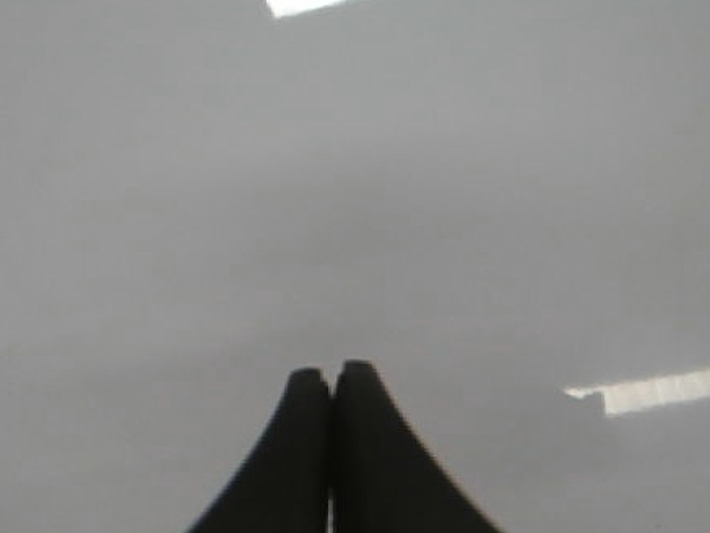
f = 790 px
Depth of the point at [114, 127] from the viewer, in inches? Estimated at 11.7 inches.
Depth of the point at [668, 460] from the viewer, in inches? Estimated at 10.7 inches.
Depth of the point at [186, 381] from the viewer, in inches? Estimated at 11.4 inches.
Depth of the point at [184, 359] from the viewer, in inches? Estimated at 11.4 inches.
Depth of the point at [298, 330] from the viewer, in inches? Estimated at 11.2 inches.
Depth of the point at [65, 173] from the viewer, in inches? Estimated at 11.7 inches.
